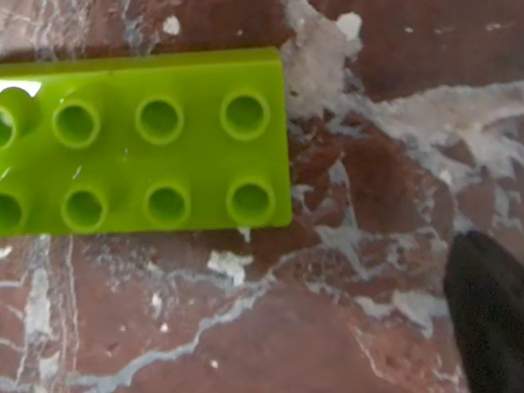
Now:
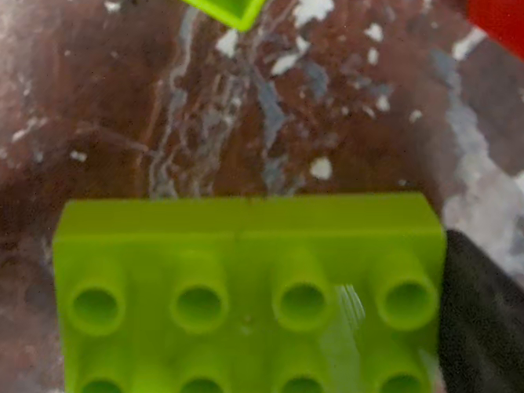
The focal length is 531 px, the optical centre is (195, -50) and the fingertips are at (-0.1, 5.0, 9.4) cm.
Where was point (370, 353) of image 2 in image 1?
[221, 166]
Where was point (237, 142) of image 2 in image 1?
[100, 7]
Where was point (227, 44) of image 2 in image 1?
out of view
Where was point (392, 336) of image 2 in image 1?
[236, 147]
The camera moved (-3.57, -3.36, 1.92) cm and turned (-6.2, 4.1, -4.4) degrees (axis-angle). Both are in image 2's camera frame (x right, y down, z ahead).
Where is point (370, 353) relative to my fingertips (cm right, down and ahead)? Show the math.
Match in image 1: (221, 166)
Lens distortion: small
Without the rotation = (221, 166) rotated by (6.2, -4.1, 4.4) degrees = (169, 102)
Shift in y = 102 - 353 = -251 px
Pixels from centre = 102 - (-50) = 152 px
Depth = (focal length * move down - pixels from centre * move ahead) / shift = (531 * (-3.36) - 152 * 1.92) / (-251) = (-1784.16 - 291.84) / (-251) = -2076 / (-251) = 8.3 cm
Right of the camera: about 2.7 cm
Down from the camera: about 5.9 cm
From the fingertips = (right, down, depth) - fingertips = (2.7, 5.9, 8.3) - (-0.1, 5.0, 9.4) = (2.8, 0.9, -1.1) cm
Between the fingers? maybe
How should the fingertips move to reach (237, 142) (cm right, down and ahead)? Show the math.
Match in image 1: (100, 7)
Lens distortion: small
Without the rotation = (100, 7) rotated by (6.2, -4.1, 4.4) degrees = (59, -59)
Shift in y = -59 - 142 = -201 px
Pixels from centre = -59 - (-50) = -9 px
Depth = (focal length * move down - pixels from centre * move ahead) / shift = (531 * (-3.36) - (-9) * 1.92) / (-201) = (-1784.16 - (-17.28)) / (-201) = -1766.88 / (-201) = 8.8 cm
Right of the camera: about 0.7 cm
Down from the camera: about 3.0 cm
From the fingertips = (right, down, depth) - fingertips = (0.7, 3.0, 8.8) - (-0.1, 5.0, 9.4) = (0.8, -2.0, -0.6) cm
Between the fingers? no
